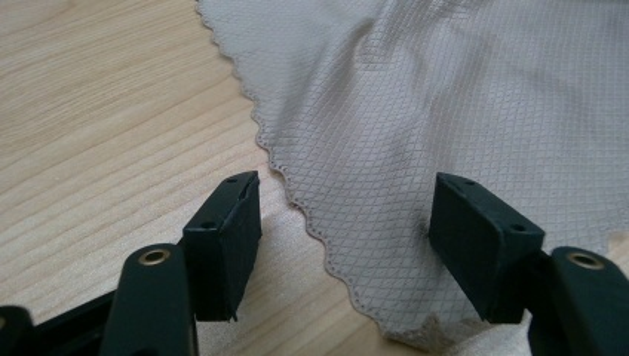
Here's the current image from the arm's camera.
Relative to the surface at (215,223), how far back does the surface at (574,144) sit, in millimeters? No need to be exact. Number only.
60
Depth reading at the surface at (376,295), in millimeters? No need to be exact. Number only.
98
Depth reading at the surface at (444,267), in millimeters? No need to be exact. Number only.
100
what is distance of the surface at (374,335) to the camera
(Unit: millimeters) No need to be exact. Number only.
92
How far does the camera sit from the surface at (453,114), in millimeters? No need to be exact. Number only.
135
Say the depth of the surface at (490,114). (Unit: millimeters) No need to be exact. Number only.
135
